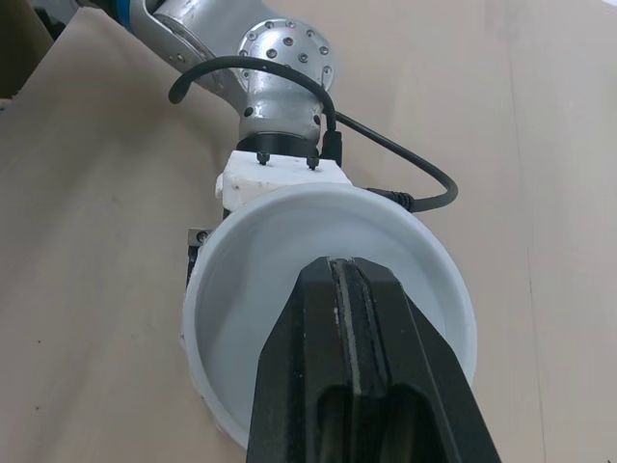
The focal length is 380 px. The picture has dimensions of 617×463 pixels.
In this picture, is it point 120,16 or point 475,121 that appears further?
point 475,121

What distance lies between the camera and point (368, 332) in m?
0.07

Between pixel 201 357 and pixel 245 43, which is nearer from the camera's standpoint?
pixel 201 357

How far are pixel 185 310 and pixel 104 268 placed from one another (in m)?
0.18

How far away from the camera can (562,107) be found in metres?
0.36

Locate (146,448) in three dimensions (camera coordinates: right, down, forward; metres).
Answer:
(-0.088, 0.115, 0.199)

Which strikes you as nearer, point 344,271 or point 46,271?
point 344,271

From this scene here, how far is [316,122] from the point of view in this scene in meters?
0.21

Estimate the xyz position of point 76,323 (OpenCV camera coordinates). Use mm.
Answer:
(-137, 53, 219)

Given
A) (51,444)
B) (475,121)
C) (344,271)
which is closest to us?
(344,271)

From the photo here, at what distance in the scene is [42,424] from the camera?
0.20 metres

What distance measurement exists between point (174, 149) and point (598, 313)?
34.0cm

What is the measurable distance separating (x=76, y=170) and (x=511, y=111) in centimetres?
37.0

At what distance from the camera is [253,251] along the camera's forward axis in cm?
9.8

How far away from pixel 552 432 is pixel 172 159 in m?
0.32

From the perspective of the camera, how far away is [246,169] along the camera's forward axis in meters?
0.14

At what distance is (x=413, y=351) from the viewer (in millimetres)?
61

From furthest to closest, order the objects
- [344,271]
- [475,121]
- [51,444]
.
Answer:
[475,121]
[51,444]
[344,271]

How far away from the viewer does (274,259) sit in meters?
0.10

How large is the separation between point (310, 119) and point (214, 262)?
138mm

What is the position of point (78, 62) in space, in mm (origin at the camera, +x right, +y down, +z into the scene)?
(-186, -137, 299)

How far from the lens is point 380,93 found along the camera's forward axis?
13.06 inches

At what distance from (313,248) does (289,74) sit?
12.7cm
